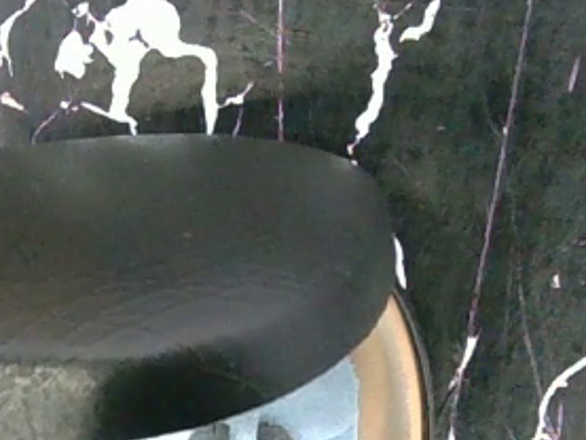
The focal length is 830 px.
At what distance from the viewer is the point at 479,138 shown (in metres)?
0.14

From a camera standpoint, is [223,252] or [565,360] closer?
[223,252]

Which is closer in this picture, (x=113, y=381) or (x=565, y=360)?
(x=113, y=381)

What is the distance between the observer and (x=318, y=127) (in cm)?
14.1

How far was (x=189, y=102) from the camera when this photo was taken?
0.479ft

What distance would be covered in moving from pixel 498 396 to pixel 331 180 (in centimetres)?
4.8

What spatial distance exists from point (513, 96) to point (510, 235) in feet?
0.07

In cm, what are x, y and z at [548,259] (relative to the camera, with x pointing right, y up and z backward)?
(4.1, -0.7, -13.5)

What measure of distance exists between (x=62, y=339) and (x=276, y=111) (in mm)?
66

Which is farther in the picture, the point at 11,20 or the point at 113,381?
the point at 11,20

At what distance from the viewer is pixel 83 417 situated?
87 millimetres

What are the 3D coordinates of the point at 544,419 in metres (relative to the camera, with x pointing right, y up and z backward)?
(0.042, -0.034, -0.138)

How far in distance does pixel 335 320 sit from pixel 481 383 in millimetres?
51

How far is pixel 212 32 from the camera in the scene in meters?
0.14

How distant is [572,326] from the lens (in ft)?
0.44

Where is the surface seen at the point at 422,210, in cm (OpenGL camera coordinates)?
(2.1, 0.1, -13.9)

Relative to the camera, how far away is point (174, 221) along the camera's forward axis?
110 millimetres

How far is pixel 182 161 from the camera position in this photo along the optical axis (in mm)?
125

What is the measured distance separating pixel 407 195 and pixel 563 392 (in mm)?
42

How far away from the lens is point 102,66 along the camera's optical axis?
14.9 centimetres
